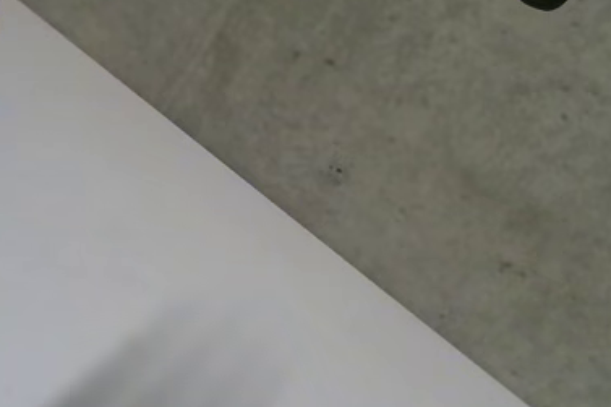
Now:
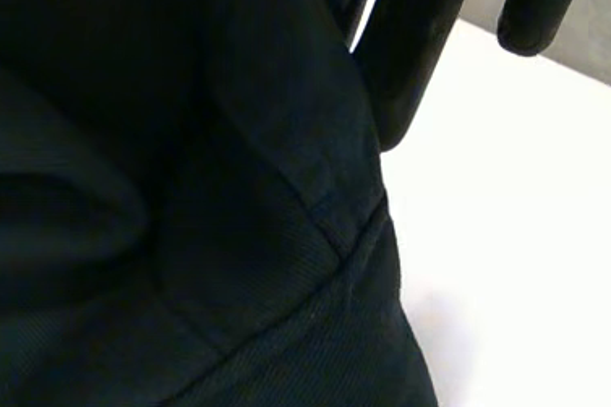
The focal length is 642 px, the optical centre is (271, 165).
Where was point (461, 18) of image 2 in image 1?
[159, 111]
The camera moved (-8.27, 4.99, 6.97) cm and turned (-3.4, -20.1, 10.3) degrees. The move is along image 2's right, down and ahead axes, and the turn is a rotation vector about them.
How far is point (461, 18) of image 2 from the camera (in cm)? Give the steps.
In image 1: (159, 111)
Lens distortion: small
Without the rotation = (159, 111) rotated by (3.4, 20.1, -10.3) degrees = (374, 73)
Parallax in x = 374 − 461 = -87 px
Pixels from centre = 374 − 271 = 103 px
Depth = (focal length × move right − pixels from centre × move ahead) / parallax = (642 × (-8.27) − 103 × 6.97) / (-87) = (-5309.34 − 717.91) / (-87) = -6027.25 / (-87) = 69.3 cm
